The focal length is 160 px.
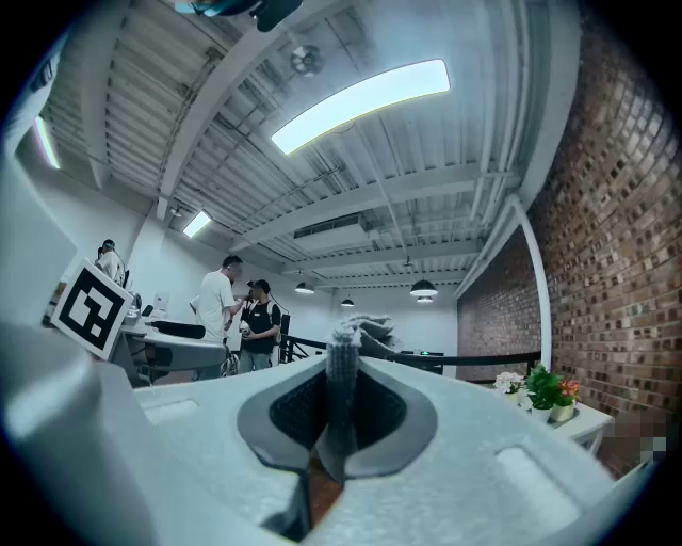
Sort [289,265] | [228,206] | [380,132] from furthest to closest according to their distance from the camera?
[289,265] → [228,206] → [380,132]

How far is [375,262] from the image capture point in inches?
145.42

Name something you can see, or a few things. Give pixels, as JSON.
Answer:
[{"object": "grey cloth", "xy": [342, 367]}]

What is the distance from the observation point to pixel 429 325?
206.14 inches

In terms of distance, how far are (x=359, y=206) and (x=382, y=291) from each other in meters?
4.54

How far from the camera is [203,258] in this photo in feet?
10.38

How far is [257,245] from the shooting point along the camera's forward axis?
403.8 centimetres

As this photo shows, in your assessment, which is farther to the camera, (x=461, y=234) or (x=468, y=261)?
(x=468, y=261)

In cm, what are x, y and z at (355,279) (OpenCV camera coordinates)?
(45.4, 16.5, 547.4)

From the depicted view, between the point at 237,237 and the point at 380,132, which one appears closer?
the point at 380,132

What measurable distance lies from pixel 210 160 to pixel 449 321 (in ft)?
23.94

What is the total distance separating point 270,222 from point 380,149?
2354 millimetres

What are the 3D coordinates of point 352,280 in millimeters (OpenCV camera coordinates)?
(347, 203, 5515)

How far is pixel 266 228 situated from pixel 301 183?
1324 mm

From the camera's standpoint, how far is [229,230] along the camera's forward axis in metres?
3.27

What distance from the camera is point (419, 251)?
324.1 centimetres

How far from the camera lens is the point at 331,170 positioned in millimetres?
1768

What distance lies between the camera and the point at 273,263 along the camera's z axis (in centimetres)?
478.3
